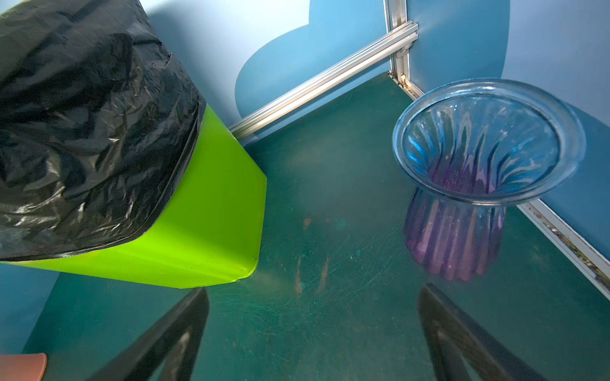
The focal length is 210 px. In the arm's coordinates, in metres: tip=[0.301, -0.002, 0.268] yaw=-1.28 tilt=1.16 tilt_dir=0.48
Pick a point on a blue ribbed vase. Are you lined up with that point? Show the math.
Blue ribbed vase: at (455, 237)
Going straight down, the gripper lands at: (381, 331)
Error right in the picture: about 0.097 m
Error up in the picture: about 0.059 m
Picture right, in the arm's axes = (cos(yaw), sin(yaw)) = (cos(-1.28), sin(-1.28)) = (0.287, -0.958)
Picture up, in the arm's axes = (-sin(yaw), cos(yaw)) = (0.958, 0.287)
Move = error right * picture right + error up * picture up = 0.097 * (0.287, -0.958) + 0.059 * (0.958, 0.287) = (0.084, -0.076) m
New position = tip + move = (0.301, -0.002) + (0.084, -0.076) = (0.385, -0.078) m
Distance to move = sqrt(0.084^2 + (-0.076)^2) = 0.113 m
Lined up (within 0.02 m)? 0.113 >= 0.02, so no
